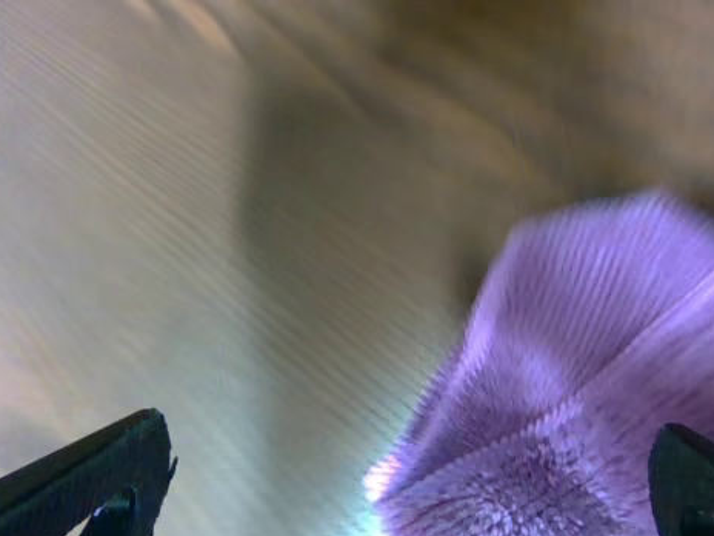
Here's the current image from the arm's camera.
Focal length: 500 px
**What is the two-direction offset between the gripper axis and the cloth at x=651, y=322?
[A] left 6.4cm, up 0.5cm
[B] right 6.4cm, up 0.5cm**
B

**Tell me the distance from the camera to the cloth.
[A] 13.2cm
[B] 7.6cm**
A

